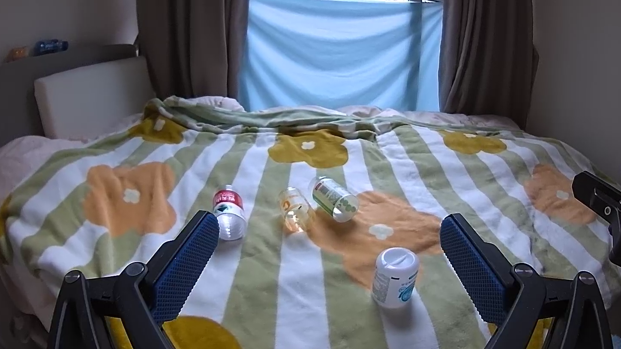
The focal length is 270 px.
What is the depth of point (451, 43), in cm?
118.1
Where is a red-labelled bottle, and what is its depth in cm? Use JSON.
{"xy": [229, 213], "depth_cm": 43.2}
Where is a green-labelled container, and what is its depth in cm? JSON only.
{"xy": [335, 198], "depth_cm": 50.0}
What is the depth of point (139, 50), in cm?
102.6
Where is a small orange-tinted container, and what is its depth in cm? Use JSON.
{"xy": [295, 209], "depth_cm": 47.8}
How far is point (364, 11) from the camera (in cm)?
125.3
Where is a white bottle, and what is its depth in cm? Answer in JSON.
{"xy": [396, 277], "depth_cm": 30.5}
